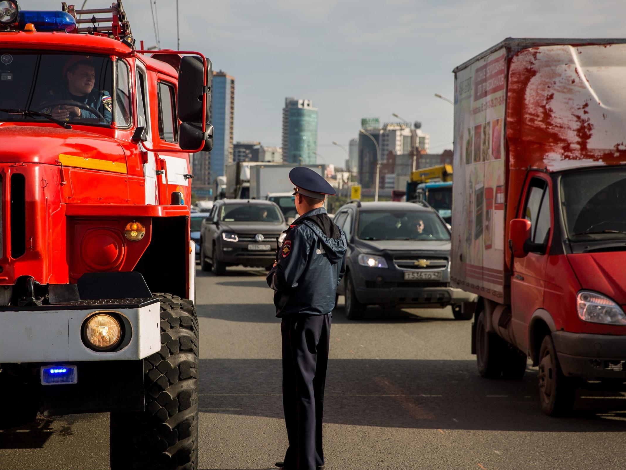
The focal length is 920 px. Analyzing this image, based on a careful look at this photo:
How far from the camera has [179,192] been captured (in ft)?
23.4

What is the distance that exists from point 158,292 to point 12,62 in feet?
6.07

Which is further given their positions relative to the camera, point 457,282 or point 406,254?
point 406,254

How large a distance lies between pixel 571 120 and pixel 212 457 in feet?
14.2

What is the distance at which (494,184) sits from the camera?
8908 mm

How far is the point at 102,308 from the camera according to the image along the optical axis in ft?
14.9

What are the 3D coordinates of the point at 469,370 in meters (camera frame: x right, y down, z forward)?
(1.68, 1.45, 9.96)

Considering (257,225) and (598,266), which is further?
(257,225)

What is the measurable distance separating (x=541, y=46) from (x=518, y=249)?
6.08ft

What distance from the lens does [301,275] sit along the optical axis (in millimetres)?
5730

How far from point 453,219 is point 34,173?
20.7 feet

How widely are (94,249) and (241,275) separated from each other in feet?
60.6

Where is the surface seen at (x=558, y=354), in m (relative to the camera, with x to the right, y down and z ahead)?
(1.91, 0.93, 7.26)

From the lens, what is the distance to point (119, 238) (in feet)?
17.7

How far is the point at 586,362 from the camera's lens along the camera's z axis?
7.01 meters

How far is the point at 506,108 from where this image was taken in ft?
27.5

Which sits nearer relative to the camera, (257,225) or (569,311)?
(569,311)

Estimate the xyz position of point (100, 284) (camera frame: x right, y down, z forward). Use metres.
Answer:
(-1.17, 0.27, 4.99)

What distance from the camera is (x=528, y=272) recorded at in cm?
807

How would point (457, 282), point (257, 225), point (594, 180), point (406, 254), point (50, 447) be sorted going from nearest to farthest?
point (50, 447), point (594, 180), point (457, 282), point (406, 254), point (257, 225)

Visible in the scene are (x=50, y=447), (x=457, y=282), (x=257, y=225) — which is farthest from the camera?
(x=257, y=225)

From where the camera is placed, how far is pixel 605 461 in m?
6.17

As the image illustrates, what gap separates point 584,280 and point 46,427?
4.27 meters
